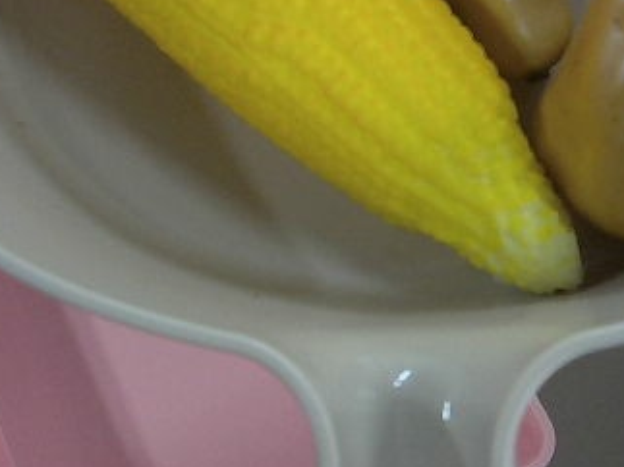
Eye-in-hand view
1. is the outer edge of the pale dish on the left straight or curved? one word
Curved
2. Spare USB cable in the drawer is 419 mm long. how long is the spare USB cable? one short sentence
The spare USB cable is 419 mm long.
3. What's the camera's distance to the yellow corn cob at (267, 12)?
I'd estimate 15.3 cm.
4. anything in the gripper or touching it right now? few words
Nothing, no gripper visible
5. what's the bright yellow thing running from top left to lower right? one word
Corn
